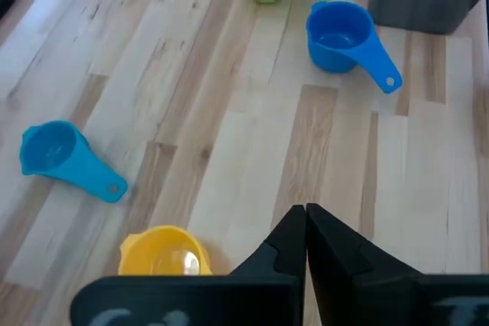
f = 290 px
Operator: If the two vertical halves of the frame changed places, would the yellow cup near (162, 252) be found to the left of the centre line? Return JSON.
Robot: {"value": "no"}
Operator: Does the left side of the frame lie nearer to the yellow cup near (162, 252) than the right side does? Return JSON.
Robot: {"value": "yes"}
Operator: If the light blue cup near (55, 155) were moved farther out on its current side of the gripper, which way would it go in the image, right or left? Return JSON.
Robot: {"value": "left"}
Operator: To centre the light blue cup near (55, 155) by trimming the frame, which side should I trim, left or right? Return JSON.
Robot: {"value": "right"}
Operator: If this photo were rotated 180 degrees, which would then sit nearer the top edge, the yellow cup near (162, 252) or the light blue cup near (55, 155)? Return JSON.
Robot: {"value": "the yellow cup"}
